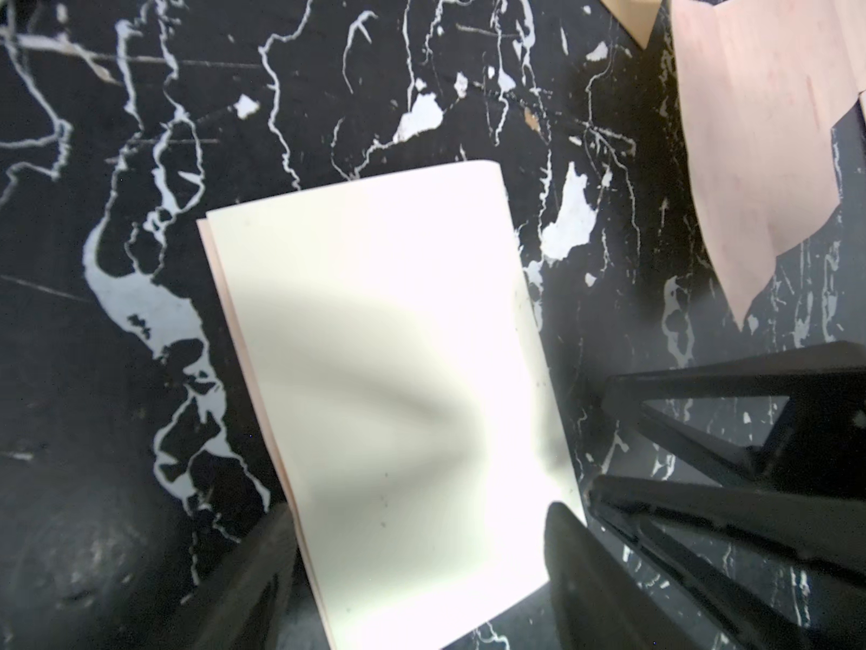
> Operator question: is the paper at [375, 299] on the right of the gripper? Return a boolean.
false
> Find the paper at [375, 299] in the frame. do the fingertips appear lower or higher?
lower
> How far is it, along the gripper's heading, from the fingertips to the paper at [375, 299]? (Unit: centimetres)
4.4
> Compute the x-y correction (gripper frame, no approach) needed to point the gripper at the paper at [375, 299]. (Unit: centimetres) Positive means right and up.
(-1.5, 4.0)
